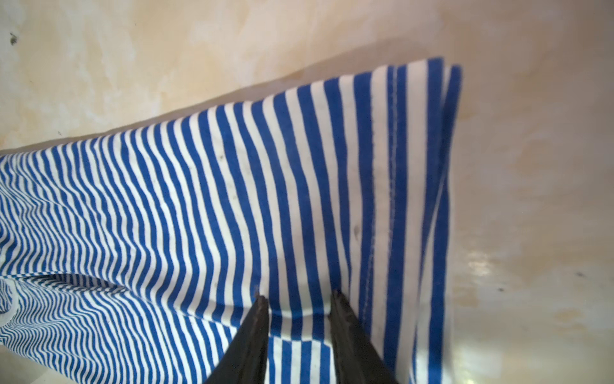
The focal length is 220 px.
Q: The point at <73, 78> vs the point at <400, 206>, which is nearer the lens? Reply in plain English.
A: The point at <400, 206> is the nearer one.
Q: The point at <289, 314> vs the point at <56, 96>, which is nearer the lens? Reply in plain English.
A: The point at <289, 314> is the nearer one.
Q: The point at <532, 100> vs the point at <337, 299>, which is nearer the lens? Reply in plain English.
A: The point at <532, 100> is the nearer one.
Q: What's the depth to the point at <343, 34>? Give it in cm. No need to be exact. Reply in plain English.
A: It's roughly 7 cm from the lens.
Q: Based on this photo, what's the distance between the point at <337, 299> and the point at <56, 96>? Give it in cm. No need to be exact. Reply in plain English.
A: Just about 20 cm.
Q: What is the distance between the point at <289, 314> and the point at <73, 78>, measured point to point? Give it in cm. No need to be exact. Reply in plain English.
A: I'd say 18 cm.
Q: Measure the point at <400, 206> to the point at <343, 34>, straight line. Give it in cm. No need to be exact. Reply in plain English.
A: About 6 cm, straight-line.
